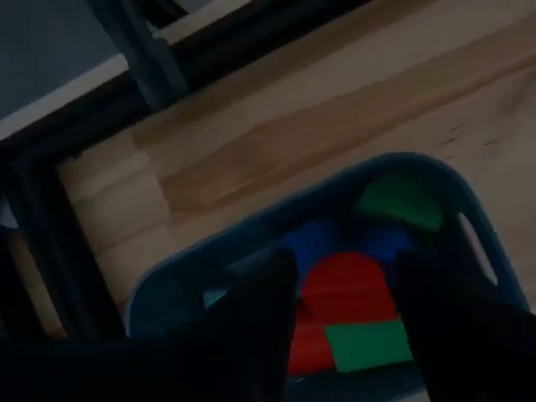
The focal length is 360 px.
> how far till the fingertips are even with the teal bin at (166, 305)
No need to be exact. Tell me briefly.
It's 51mm.
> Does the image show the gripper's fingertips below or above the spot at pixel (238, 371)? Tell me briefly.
The gripper's fingertips appear above the spot at pixel (238, 371) in the image.
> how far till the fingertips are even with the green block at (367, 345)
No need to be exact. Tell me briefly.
It's 43mm.
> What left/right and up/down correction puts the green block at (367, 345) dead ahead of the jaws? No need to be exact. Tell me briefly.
Adjust 14mm right and 67mm down.
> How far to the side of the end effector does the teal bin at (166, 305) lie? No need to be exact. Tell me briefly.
That's 84mm left.
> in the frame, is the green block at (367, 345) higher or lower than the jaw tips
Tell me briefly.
In the frame, the green block at (367, 345) appears lower than the jaw tips.
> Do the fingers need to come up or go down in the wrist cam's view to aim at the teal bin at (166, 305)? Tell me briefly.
Down, as the camera sees it.
